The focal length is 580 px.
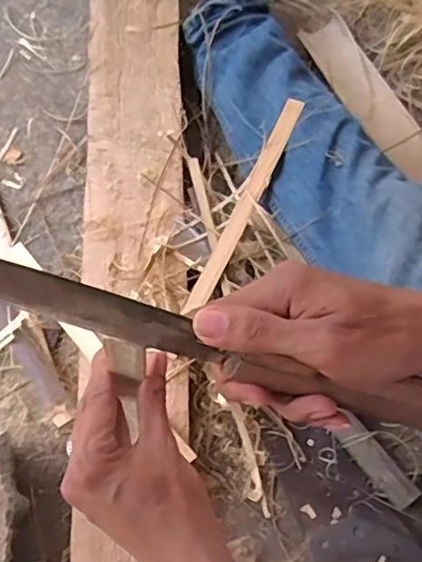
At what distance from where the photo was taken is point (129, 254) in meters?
0.707

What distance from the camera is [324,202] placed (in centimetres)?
65.4

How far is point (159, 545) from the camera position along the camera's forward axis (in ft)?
1.041

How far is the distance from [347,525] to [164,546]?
35.8 cm

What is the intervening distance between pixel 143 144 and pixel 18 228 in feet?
0.662

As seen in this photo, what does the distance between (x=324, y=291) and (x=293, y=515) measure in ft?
1.414

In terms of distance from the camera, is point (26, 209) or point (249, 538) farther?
point (26, 209)

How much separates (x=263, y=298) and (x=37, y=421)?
0.495m

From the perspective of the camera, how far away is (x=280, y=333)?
27.8 cm

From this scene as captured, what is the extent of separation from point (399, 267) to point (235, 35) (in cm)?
41.0

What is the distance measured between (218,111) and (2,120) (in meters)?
0.314

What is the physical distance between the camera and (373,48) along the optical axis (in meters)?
0.879

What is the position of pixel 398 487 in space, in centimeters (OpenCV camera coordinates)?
(20.8, 23.0, 61.5)

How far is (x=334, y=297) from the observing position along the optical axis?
0.280m

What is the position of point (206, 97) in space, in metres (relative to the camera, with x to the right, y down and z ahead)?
(-0.004, -0.244, 0.819)

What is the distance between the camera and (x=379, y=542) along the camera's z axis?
23.39 inches

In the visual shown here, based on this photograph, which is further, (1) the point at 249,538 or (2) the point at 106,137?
(2) the point at 106,137

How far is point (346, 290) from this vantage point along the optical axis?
0.283 meters

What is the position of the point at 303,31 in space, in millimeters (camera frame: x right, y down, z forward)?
(135, -357, 880)

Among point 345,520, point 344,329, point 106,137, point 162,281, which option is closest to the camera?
point 344,329

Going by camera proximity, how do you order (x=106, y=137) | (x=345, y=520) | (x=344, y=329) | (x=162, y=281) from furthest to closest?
1. (x=106, y=137)
2. (x=162, y=281)
3. (x=345, y=520)
4. (x=344, y=329)

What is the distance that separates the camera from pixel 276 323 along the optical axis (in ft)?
0.918

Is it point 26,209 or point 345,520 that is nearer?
point 345,520
